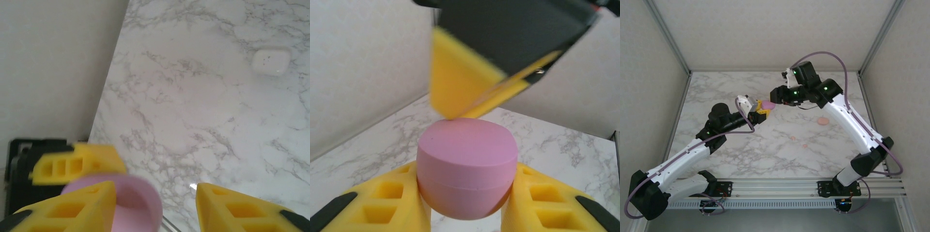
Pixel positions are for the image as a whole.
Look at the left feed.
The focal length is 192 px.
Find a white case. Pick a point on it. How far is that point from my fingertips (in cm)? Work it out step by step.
Where the fingertips would meet: pixel (156, 189), depth: about 9.3 cm
White case: pixel (270, 60), depth: about 33.1 cm
Forward = object depth - fingertip depth = 33.1 - 9.3 = 23.8 cm
Right of the fingertips: about 20.2 cm
Down from the fingertips: about -13.6 cm
Distance = sqrt(forward^2 + right^2 + down^2) = sqrt(23.8^2 + 20.2^2 + (-13.6)^2) = 34.1 cm
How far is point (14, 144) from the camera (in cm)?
15.7
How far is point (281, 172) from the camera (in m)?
0.320
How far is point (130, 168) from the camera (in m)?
0.552
